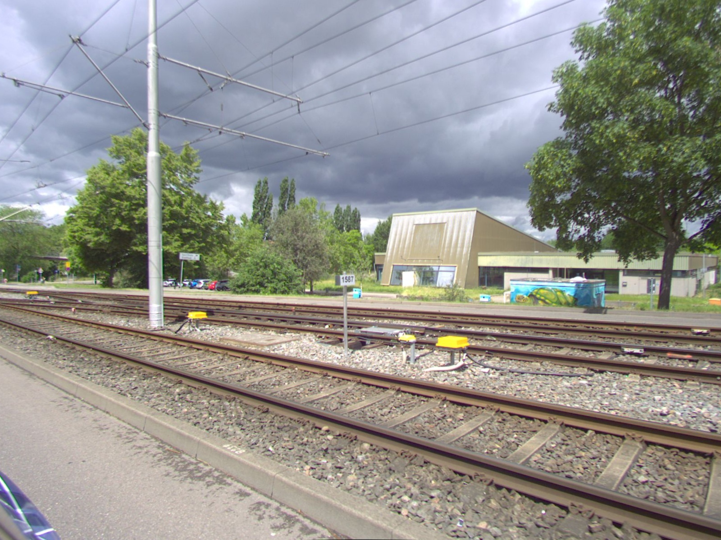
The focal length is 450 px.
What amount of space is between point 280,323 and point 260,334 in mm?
2880

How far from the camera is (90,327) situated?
1295 centimetres

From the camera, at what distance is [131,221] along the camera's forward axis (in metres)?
40.2

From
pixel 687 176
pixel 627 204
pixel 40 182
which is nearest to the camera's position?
pixel 687 176

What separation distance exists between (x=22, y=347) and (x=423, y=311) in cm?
1207

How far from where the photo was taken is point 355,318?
44.4 feet

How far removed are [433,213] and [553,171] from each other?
152 feet

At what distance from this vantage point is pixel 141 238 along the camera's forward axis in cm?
4190

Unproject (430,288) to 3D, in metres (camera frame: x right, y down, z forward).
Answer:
(8.89, 2.27, 57.06)

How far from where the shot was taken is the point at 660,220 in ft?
50.4

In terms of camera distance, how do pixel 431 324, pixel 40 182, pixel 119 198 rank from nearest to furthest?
pixel 431 324 → pixel 40 182 → pixel 119 198

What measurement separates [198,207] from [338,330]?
1511 inches

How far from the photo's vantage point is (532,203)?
17.0 meters

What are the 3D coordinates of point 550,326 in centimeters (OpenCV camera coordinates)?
(418, 121, 980)

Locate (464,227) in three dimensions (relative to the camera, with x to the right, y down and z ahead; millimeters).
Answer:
(13149, -5259, 56739)

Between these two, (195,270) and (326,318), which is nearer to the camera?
(326,318)

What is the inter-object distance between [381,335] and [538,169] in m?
9.46

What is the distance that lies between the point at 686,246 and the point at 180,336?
52.9 feet

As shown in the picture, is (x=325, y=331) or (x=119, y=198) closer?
(x=325, y=331)

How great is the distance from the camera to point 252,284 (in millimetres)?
28782

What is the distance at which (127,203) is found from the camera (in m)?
39.7

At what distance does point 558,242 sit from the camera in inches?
701
